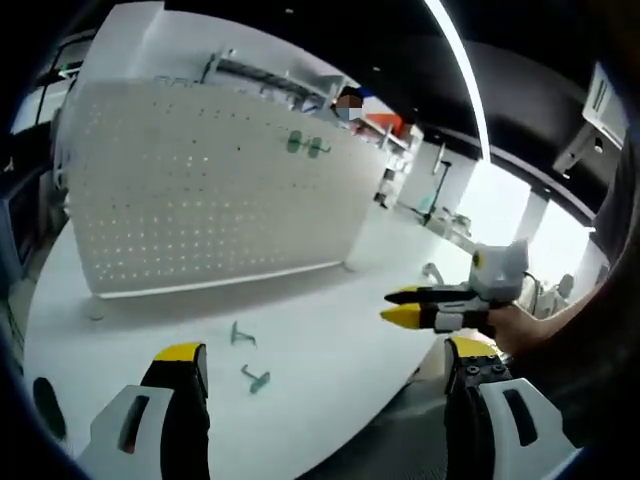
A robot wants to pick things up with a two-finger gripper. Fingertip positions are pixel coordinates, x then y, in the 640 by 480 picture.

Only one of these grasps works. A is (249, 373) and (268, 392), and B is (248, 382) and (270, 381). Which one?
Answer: A

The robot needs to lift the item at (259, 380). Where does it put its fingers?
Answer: [[251, 374], [267, 389]]

